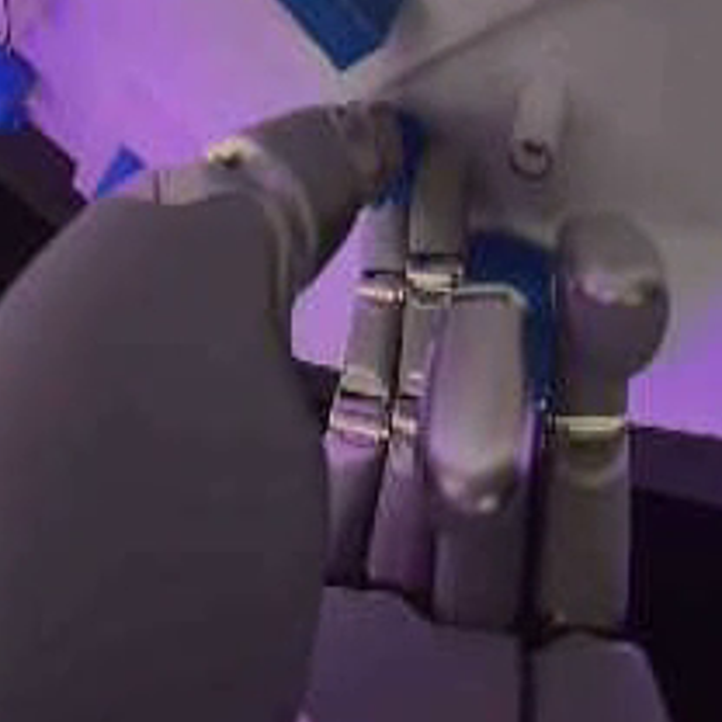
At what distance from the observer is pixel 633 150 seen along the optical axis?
89mm

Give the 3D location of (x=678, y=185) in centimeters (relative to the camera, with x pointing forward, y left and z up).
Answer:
(8.9, -7.0, 2.8)

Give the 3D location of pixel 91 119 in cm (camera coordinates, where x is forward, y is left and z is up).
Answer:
(19.5, 13.1, 9.6)

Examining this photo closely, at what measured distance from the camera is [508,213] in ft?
0.412

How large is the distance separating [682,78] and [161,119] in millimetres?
174

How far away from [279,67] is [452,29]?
0.178 ft

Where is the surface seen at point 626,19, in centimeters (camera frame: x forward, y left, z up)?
(6.7, -4.8, 4.5)

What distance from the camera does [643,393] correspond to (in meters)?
0.168

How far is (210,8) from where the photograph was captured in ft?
0.348

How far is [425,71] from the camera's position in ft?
0.321

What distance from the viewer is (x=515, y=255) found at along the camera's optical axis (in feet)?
0.429

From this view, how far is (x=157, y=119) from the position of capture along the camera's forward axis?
16.6 cm

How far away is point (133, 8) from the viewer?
11.8 cm

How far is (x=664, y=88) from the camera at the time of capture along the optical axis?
7.4 cm
